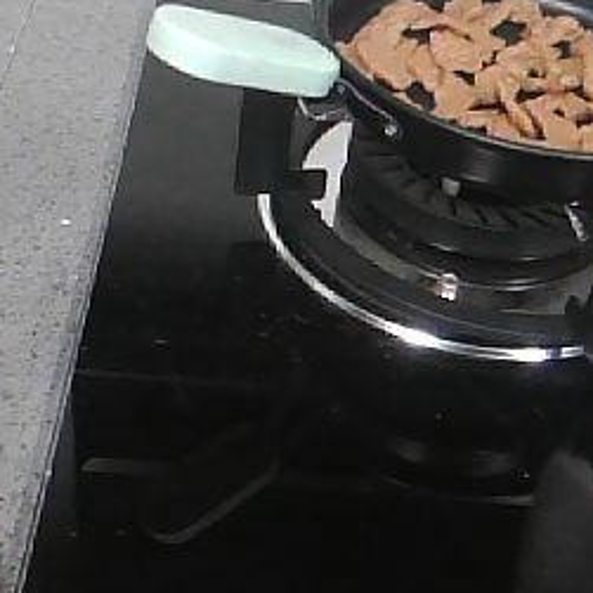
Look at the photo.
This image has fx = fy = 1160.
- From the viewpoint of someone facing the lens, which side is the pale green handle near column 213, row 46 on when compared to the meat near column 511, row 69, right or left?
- Right.
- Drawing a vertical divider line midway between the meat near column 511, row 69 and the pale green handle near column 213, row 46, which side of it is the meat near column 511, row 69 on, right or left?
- Right.
